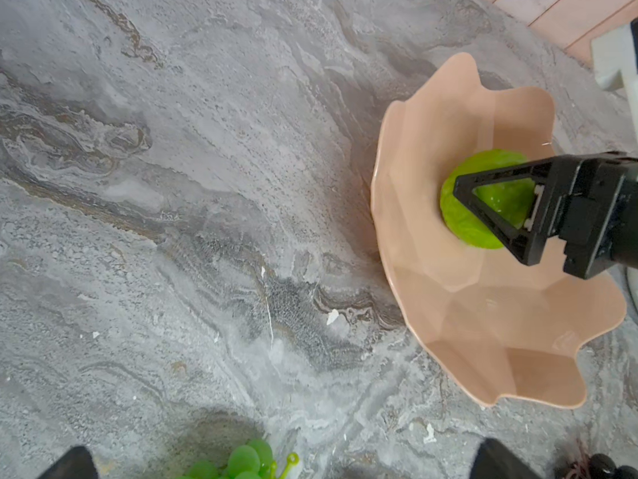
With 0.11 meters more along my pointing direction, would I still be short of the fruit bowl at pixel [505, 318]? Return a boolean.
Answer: True
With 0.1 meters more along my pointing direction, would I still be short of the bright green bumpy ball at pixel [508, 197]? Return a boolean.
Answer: True
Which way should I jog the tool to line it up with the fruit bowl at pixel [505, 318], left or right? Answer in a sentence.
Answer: With respect to the fingers, the fruit bowl at pixel [505, 318] is located on the right.
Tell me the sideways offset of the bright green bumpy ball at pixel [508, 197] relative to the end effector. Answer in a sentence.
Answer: Lining my fingers up with the bright green bumpy ball at pixel [508, 197] takes a sideways move of 17.2 centimeters right.
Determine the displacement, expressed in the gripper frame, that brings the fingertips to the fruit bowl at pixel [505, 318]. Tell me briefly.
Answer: Move 19.2 centimeters right, 11.1 centimeters down and 20.2 centimeters forward.
